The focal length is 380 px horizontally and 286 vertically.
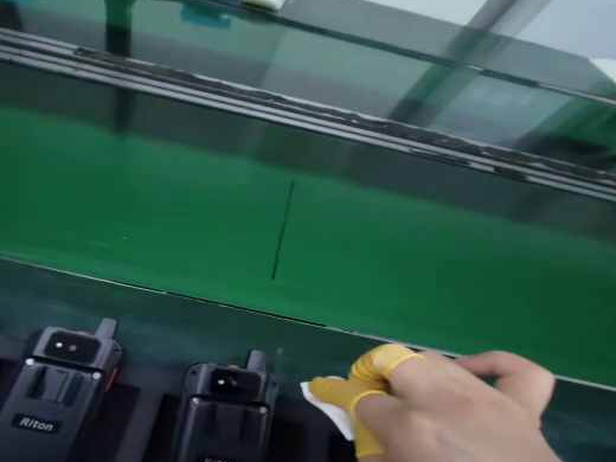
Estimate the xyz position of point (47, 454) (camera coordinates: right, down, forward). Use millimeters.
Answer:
(-145, 170, 166)

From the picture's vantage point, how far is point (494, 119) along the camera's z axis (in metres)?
2.267

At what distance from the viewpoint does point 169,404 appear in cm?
22.2

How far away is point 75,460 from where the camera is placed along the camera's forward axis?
17.4 cm

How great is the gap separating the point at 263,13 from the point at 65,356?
39.20 inches

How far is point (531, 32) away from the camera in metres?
1.859

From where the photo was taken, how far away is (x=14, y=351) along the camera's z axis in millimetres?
202

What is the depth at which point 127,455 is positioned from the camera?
18.7cm

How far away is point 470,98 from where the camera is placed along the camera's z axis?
2.411 meters

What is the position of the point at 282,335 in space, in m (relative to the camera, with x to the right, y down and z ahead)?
(-0.022, 0.121, 0.329)

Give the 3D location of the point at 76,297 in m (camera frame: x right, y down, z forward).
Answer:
(-0.188, 0.071, 0.271)

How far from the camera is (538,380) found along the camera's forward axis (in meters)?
0.193

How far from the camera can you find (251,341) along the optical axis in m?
0.309

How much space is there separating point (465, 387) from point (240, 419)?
4.92 inches
